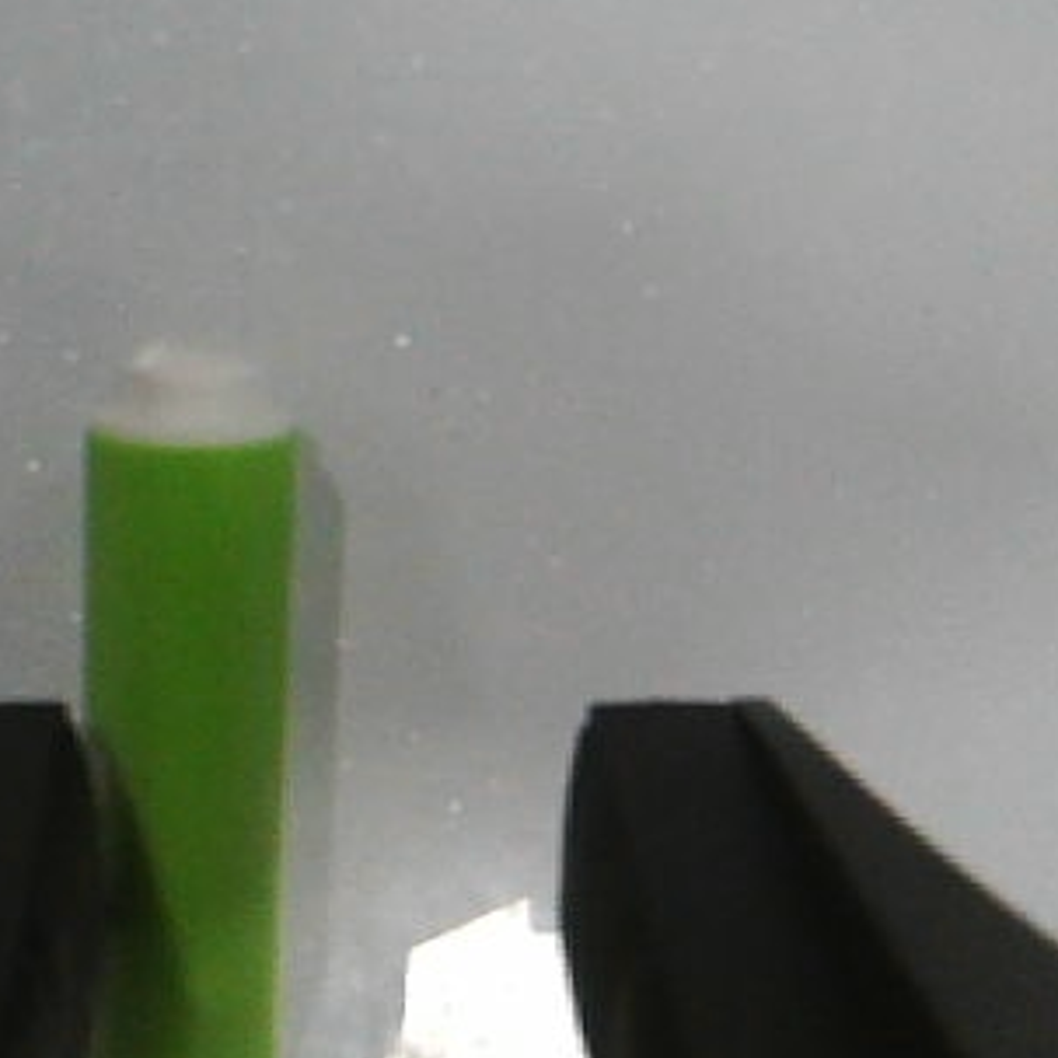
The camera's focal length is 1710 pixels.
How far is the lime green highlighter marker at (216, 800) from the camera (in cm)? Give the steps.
Physical span ≈ 1.2 cm
Edges: (115, 799), (279, 802)
Apparent span = sqrt((279 - 115)^2 + (802 - 799)^2) = 164 px
Depth = focal length * physical span / apparent span = 1710 * 1.2 / 164 = 12.5 cm
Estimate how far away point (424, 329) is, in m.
0.136
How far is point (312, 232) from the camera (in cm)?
13.6
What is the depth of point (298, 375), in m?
0.137
